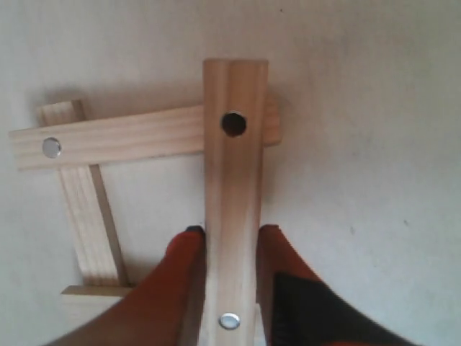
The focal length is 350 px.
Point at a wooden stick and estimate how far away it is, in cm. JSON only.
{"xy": [234, 83], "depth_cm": 9.5}
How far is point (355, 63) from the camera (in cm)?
12.1
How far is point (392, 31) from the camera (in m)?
0.116
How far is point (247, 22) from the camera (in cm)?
12.7
